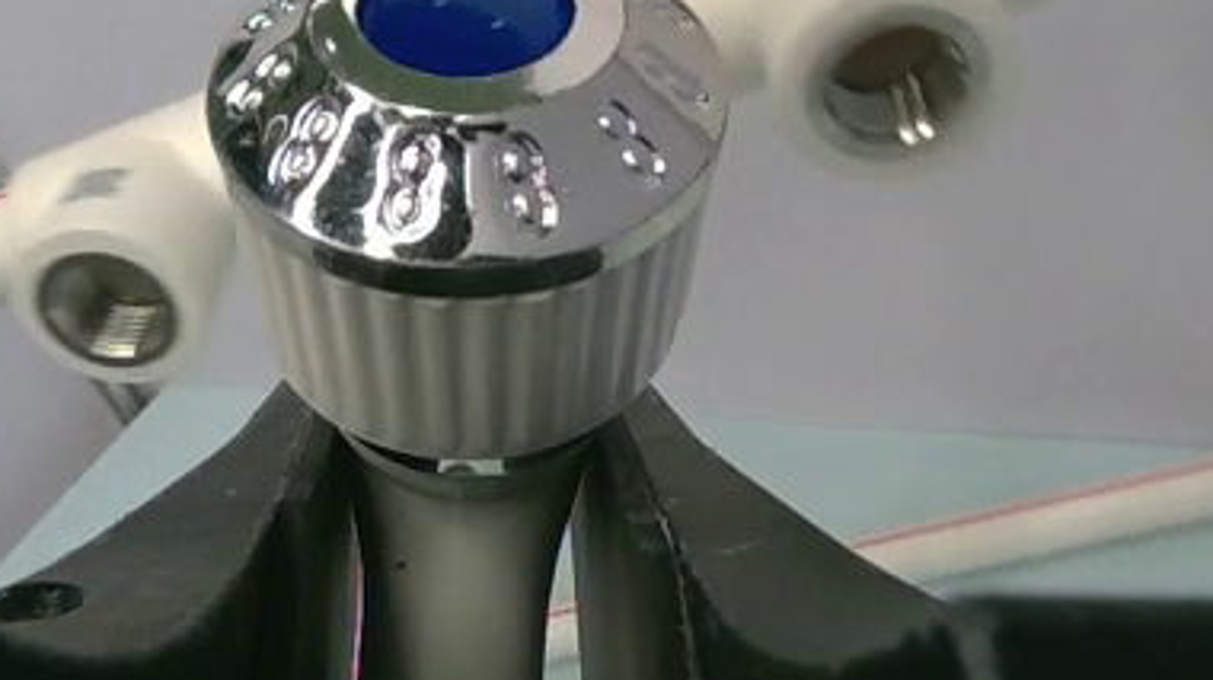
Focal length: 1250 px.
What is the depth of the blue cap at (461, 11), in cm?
9.4
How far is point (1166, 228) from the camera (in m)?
0.521
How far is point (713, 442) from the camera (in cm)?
71.6
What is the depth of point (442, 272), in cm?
8.1
